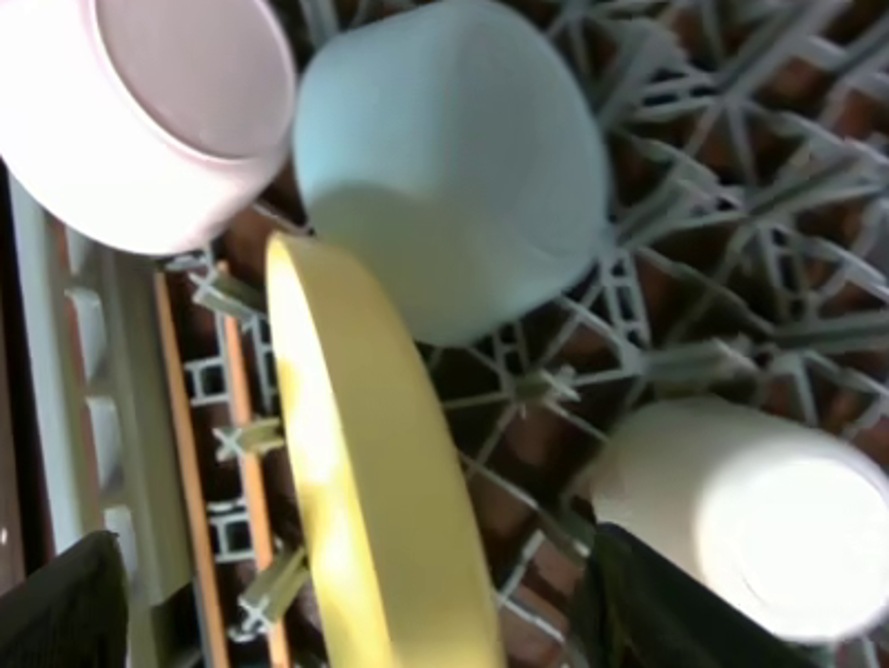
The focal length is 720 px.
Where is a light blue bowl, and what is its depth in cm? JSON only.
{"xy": [448, 154], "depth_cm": 21.1}
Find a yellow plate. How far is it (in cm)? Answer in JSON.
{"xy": [360, 376], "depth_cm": 13.8}
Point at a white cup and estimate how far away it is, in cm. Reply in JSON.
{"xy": [748, 520], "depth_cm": 19.8}
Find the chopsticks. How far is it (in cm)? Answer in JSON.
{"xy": [178, 420], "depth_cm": 31.0}
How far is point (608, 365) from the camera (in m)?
0.300
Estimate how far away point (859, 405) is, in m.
0.287
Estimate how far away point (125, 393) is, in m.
0.274
